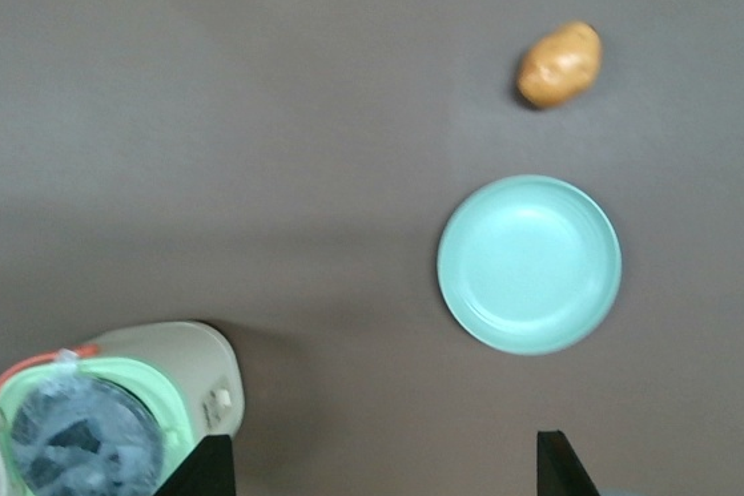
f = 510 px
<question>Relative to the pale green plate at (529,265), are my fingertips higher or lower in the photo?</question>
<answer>lower</answer>
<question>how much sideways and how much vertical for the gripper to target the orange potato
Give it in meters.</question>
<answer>right 0.142; up 0.189</answer>
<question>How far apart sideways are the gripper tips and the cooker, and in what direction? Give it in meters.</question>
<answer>left 0.259</answer>
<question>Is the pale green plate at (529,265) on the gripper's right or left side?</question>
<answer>right</answer>
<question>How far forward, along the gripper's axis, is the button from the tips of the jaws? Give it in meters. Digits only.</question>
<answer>0.369</answer>
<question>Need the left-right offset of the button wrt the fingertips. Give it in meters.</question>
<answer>left 0.207</answer>
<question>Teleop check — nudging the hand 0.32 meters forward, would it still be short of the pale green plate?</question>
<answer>yes</answer>
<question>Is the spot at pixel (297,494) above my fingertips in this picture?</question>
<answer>no</answer>
